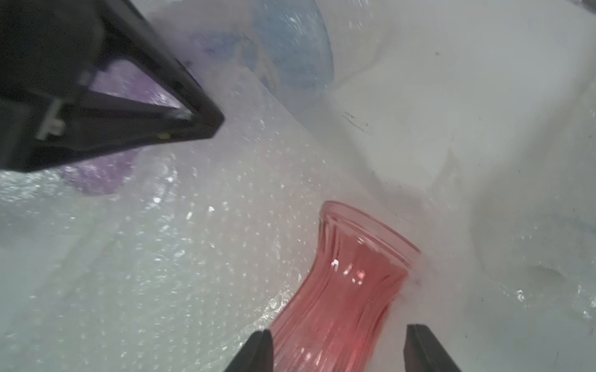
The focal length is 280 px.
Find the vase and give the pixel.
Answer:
(351, 271)

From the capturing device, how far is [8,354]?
24.0cm

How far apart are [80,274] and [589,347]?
43.5cm

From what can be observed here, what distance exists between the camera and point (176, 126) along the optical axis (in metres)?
0.14

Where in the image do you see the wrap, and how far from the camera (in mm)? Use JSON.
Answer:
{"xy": [143, 271], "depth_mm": 250}

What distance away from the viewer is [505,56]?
1.004 feet

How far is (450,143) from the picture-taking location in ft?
0.88

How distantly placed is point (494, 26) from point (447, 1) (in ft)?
0.21

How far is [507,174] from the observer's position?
0.26m

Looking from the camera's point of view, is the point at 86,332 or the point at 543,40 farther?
the point at 543,40

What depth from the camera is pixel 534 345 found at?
226mm

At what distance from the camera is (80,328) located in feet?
0.79

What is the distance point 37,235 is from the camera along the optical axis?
0.26m

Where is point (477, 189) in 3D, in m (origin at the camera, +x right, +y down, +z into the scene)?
(0.167, 0.003, 0.254)

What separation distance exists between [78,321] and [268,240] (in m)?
0.17

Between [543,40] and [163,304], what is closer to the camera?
[163,304]

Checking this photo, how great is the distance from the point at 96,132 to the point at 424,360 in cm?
14.1

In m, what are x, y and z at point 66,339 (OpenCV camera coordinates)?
(-0.191, 0.118, 0.240)
